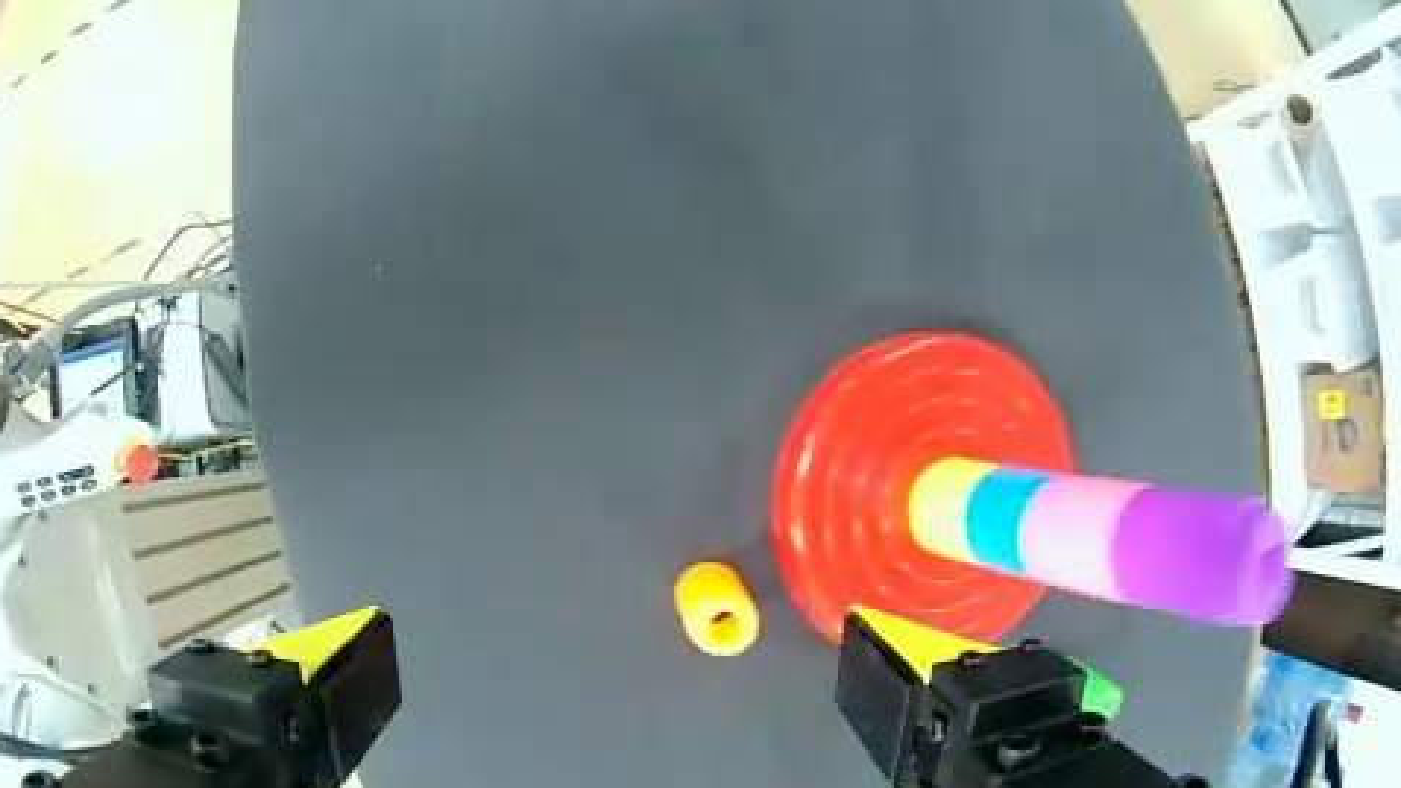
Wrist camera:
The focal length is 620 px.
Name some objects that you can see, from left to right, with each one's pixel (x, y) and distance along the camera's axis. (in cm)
1. yellow cylinder: [716, 610]; 23.7 cm
2. red plastic plate: [848, 461]; 27.2 cm
3. yellow cylinder: [942, 493]; 24.8 cm

